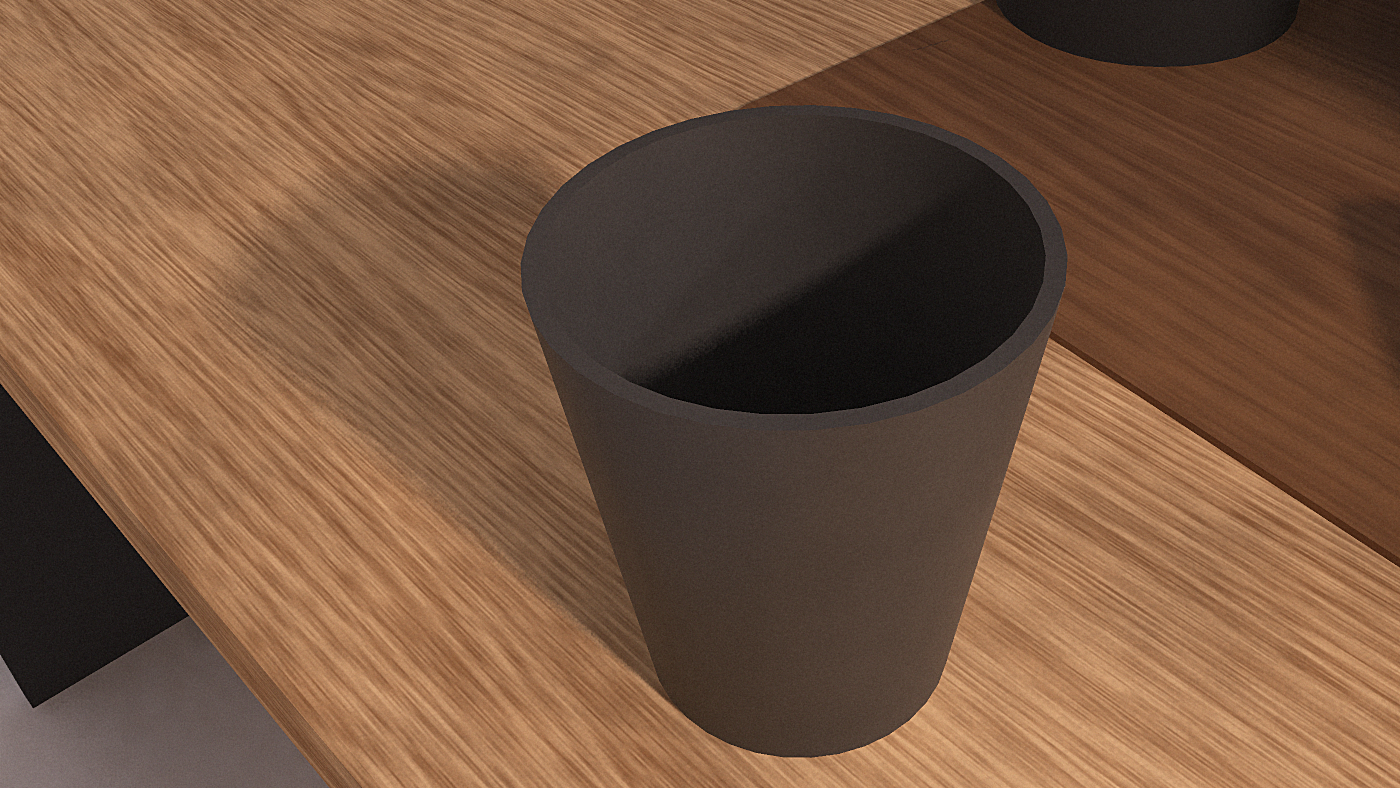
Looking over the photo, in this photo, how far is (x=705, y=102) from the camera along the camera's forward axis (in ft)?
1.347

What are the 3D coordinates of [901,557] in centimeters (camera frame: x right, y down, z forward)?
(2.9, 2.3, 20.8)

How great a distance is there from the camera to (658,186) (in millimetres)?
237

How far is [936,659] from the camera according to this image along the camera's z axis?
0.799 feet

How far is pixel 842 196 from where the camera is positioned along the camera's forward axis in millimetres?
243

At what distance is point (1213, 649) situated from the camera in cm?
26.0

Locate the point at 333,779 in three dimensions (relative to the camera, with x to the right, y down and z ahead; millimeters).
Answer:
(-68, 71, 271)

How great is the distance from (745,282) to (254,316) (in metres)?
0.149

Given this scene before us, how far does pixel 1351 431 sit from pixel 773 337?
0.410 ft

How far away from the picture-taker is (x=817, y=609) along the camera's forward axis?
0.213m

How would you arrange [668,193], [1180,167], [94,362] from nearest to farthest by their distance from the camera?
[668,193]
[94,362]
[1180,167]

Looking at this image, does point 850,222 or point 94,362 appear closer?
point 850,222

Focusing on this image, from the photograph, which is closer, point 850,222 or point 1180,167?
point 850,222

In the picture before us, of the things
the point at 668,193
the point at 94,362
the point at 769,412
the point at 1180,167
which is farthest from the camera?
the point at 1180,167

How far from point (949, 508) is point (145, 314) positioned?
0.742 feet

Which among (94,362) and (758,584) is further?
(94,362)

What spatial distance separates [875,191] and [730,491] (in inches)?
2.79

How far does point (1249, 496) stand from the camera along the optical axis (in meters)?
0.287

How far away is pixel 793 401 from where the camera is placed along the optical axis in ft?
0.880

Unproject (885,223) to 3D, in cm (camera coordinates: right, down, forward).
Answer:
(3.1, -2.8, 24.3)

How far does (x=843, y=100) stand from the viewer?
15.87 inches

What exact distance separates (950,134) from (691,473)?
7.5cm

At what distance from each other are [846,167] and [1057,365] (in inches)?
3.94
